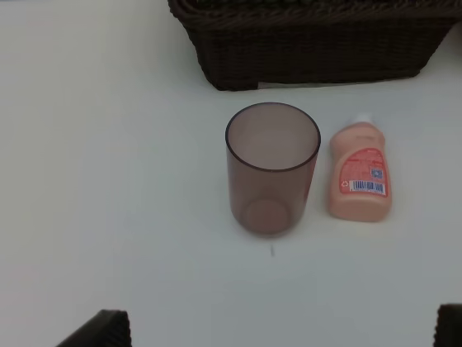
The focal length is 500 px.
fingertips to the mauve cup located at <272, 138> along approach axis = 0.262 m
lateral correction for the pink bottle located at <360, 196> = right 0.074 m
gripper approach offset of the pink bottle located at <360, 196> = 0.280 m
